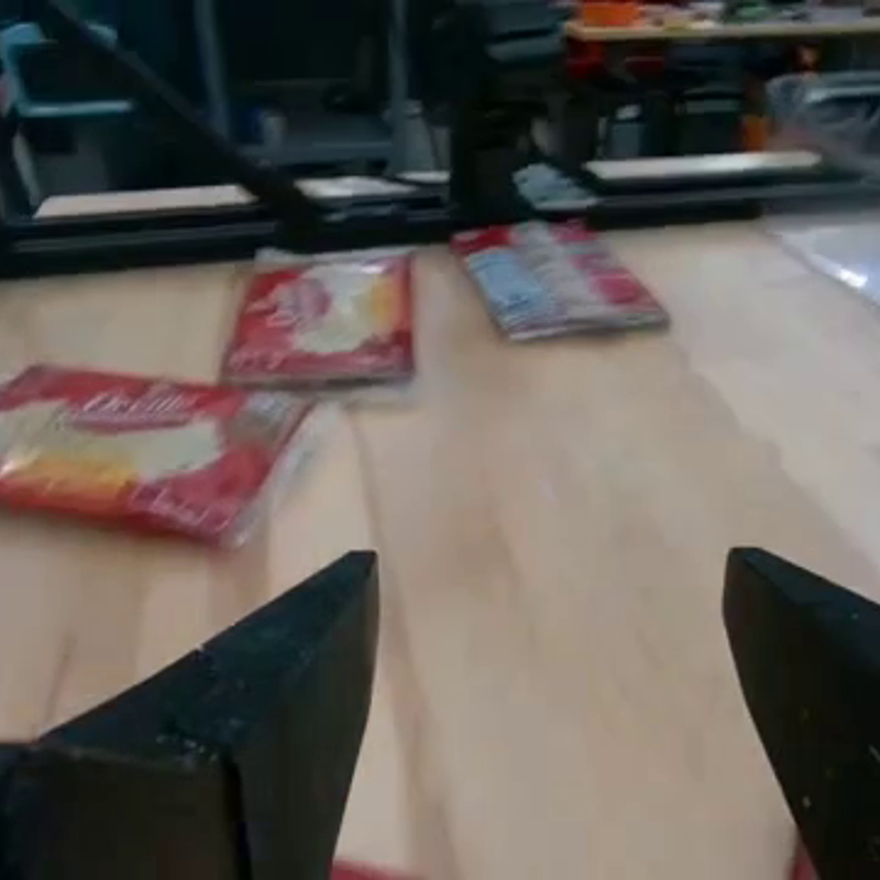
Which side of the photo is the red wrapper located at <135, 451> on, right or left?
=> Left
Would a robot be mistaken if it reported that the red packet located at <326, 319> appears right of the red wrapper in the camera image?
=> No
